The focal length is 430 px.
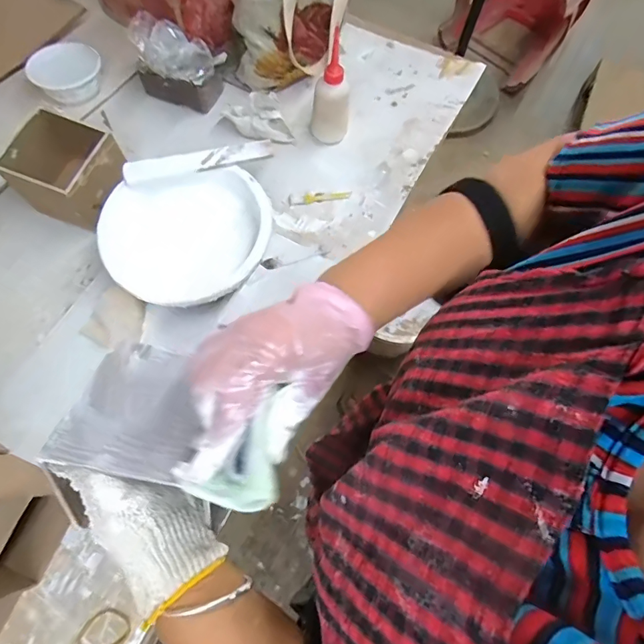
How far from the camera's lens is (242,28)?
0.673 meters

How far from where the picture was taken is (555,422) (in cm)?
16.4

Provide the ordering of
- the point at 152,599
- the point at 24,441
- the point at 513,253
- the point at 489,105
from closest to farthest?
the point at 152,599 → the point at 513,253 → the point at 24,441 → the point at 489,105

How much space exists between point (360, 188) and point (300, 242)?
137 millimetres

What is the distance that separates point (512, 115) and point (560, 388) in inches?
69.35

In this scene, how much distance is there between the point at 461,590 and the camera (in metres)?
0.159

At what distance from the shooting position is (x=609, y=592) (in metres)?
0.139

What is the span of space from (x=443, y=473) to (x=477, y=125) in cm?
166.9

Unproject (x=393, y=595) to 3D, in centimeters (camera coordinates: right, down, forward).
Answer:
(3.1, 11.8, 18.4)

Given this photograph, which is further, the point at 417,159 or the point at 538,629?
the point at 417,159

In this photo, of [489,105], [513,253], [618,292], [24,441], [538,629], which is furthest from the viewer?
[489,105]

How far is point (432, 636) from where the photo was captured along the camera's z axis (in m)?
0.162

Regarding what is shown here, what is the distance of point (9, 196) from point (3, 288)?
5.76 inches

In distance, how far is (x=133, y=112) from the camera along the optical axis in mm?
736

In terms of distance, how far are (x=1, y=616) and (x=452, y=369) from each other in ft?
2.101

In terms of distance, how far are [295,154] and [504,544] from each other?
2.165 ft

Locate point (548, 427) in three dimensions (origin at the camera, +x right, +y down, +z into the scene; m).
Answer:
(0.088, 0.041, 0.166)

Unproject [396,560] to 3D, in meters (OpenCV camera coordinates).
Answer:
(0.034, 0.108, 0.193)

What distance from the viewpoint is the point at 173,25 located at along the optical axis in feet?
2.194

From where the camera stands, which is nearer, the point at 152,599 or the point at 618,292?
the point at 618,292

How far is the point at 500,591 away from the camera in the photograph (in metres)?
0.149

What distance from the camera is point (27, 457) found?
21.02 inches

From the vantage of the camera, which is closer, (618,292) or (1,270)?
(618,292)
